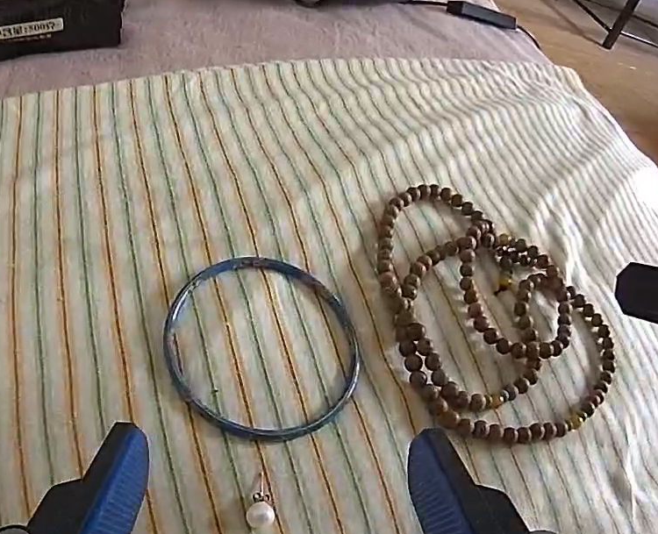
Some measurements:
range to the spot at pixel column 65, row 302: 17.7 centimeters
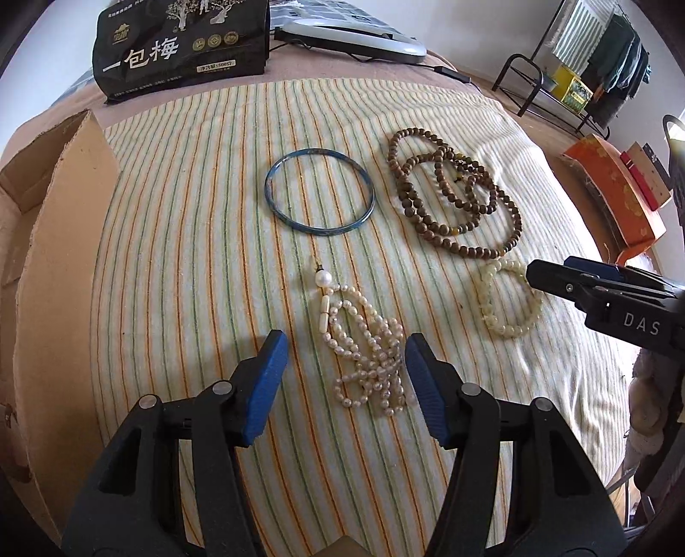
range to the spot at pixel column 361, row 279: 13.9 centimeters
